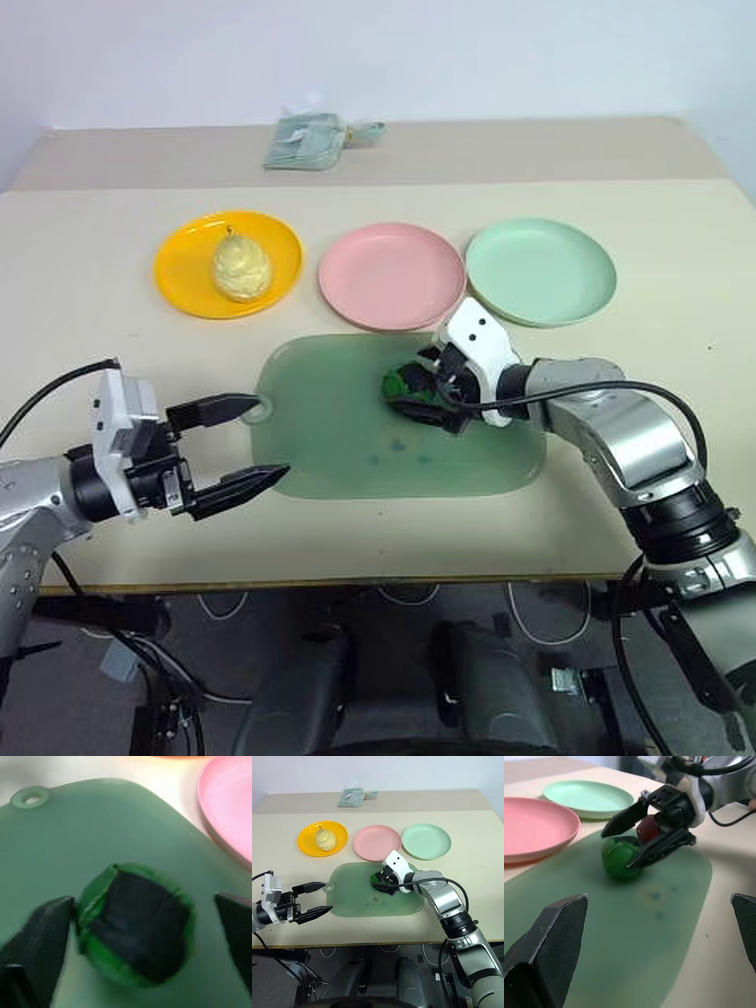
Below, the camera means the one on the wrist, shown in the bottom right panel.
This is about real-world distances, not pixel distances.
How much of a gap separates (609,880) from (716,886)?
0.150m

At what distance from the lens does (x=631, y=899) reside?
244mm

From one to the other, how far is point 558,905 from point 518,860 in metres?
0.219

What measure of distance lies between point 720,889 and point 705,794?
0.128 m

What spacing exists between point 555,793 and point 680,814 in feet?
1.101

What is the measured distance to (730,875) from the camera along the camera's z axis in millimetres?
314

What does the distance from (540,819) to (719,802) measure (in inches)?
11.65

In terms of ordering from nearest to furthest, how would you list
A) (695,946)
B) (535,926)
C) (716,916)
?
(535,926) < (695,946) < (716,916)

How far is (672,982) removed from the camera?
0.173 metres

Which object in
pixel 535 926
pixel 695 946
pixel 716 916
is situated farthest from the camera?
pixel 716 916

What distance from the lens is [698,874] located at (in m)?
0.302

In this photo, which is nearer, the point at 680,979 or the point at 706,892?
the point at 680,979

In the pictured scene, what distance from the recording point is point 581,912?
91 mm

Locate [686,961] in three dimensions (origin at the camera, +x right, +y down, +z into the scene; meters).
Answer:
(0.052, 0.075, 0.190)

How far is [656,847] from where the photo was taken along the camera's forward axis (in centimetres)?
23.3

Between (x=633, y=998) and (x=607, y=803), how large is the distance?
430 mm

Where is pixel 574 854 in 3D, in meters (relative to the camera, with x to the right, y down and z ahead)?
(-0.079, -0.040, 0.304)

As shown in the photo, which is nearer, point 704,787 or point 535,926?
point 535,926

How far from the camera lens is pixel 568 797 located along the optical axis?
1.555ft

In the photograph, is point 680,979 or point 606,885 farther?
point 606,885

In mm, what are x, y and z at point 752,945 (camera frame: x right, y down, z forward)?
(50, 26, 81)

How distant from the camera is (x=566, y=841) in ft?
0.968

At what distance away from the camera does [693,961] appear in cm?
19.1
